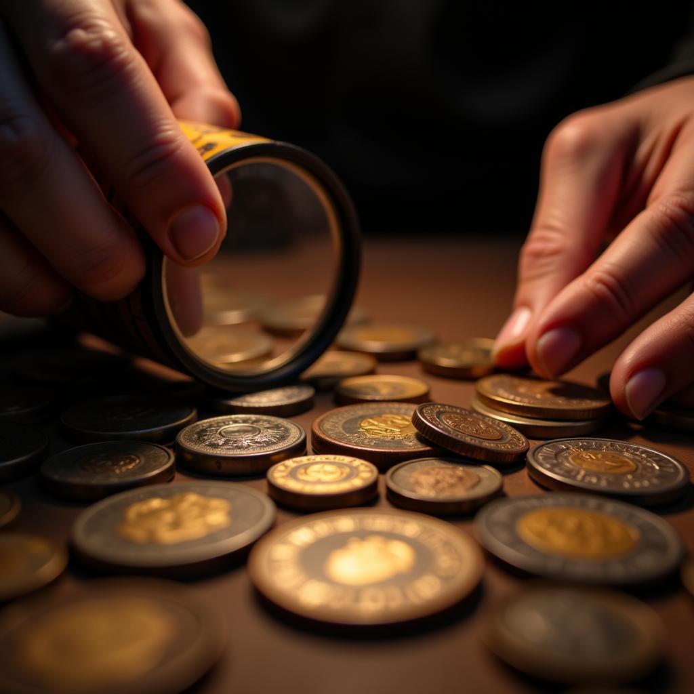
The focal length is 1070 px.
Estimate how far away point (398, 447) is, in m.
0.177
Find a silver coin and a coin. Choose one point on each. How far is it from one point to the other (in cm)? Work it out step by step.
Silver coin: pixel (579, 539), depth ≈ 14.3 cm
Coin: pixel (365, 567), depth ≈ 13.8 cm
Offset in the image plane ≈ 2.9 cm
Depth offset = 14.3 - 13.8 = 0.5 cm
Distance = √(offset in the image plane² + depth offset²) = √(2.9² + 0.5²) = 2.9 cm
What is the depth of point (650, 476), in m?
0.167
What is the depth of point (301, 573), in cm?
13.7
